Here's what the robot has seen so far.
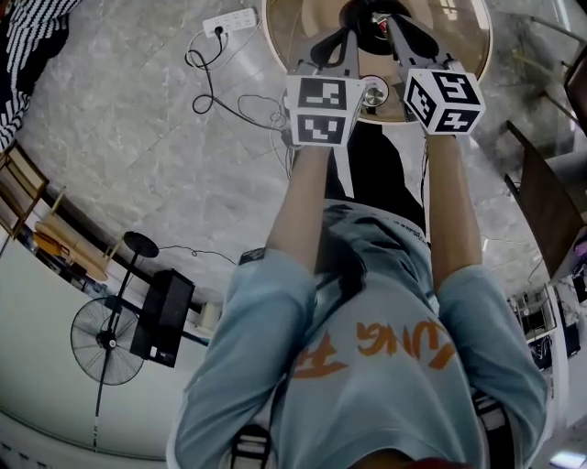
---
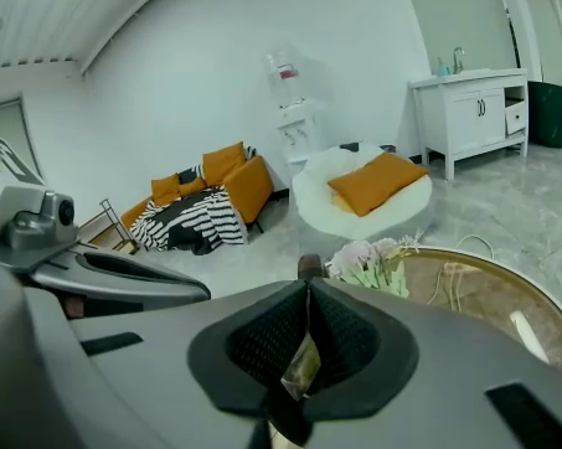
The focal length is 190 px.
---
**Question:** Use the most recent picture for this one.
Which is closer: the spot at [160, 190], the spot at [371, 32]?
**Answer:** the spot at [371, 32]

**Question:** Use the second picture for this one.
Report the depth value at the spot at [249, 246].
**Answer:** 147 cm

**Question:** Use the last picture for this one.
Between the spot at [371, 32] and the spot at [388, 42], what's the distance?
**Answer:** 17 cm

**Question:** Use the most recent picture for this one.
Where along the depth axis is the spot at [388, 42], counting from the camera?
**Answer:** 89 cm

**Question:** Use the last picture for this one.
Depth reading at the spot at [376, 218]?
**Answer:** 86 cm

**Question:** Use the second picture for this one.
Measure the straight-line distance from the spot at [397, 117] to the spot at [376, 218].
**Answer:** 109 cm

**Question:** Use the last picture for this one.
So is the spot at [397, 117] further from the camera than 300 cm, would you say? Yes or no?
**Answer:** no

